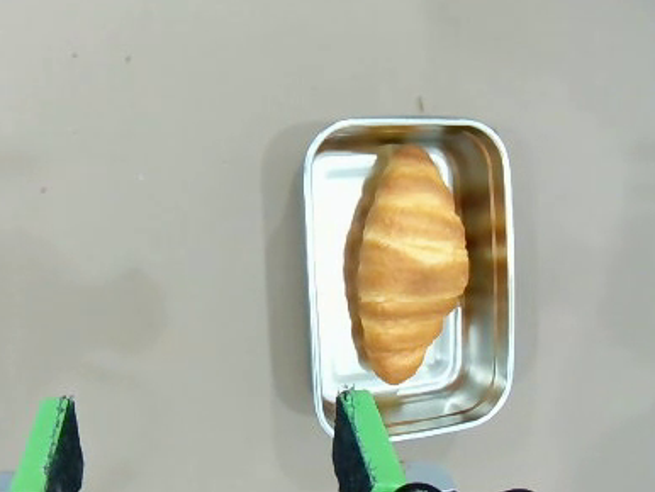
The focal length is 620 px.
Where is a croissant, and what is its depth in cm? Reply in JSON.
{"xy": [406, 257], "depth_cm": 34.6}
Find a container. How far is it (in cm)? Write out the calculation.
Location: (459, 387)
Opposite edges: (404, 119), (416, 436)
Apparent span = sqrt((416 - 404)**2 + (436 - 119)**2) = 317 px
True span ~ 19.7 cm
Distance = focal length * true span / apparent span = 620 * 19.7 / 317 = 38.5 cm
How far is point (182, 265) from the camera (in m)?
0.374
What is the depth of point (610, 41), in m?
0.403
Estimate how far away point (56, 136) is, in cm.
35.8
